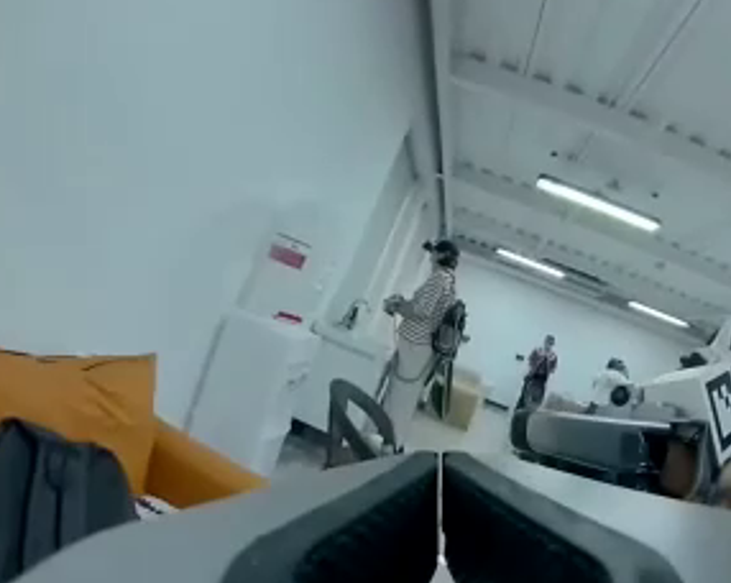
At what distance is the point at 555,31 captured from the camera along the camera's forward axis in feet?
5.926

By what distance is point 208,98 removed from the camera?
3.279 ft

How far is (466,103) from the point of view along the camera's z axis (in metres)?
2.973

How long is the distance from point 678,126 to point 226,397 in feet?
10.090

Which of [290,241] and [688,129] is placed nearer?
[290,241]

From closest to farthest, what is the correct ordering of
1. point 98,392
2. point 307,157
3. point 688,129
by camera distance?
point 98,392 → point 307,157 → point 688,129

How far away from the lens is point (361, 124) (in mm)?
1997

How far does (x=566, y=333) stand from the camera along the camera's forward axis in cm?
437.6

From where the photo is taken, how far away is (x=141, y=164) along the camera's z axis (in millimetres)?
892

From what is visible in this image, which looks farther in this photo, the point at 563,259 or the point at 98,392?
the point at 563,259

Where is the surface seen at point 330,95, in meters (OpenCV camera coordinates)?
(-0.172, -0.859, 1.596)

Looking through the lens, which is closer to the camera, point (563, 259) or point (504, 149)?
point (504, 149)

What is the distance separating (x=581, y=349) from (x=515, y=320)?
0.922 meters

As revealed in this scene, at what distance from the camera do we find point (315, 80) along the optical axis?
1.439 m

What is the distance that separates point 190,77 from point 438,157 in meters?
3.417

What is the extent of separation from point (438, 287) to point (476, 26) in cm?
176.5

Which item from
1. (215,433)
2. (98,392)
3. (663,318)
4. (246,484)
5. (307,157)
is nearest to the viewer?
(98,392)

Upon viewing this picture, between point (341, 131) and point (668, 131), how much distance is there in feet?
7.347

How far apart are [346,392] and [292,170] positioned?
0.988 m

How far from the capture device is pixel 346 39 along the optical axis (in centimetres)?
149.2

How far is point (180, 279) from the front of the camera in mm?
1191

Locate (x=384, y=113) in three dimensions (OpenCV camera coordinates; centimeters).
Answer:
(9.6, -109.9, 224.5)

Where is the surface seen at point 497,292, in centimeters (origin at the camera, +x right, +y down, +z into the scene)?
(163.6, 2.7, 462.1)
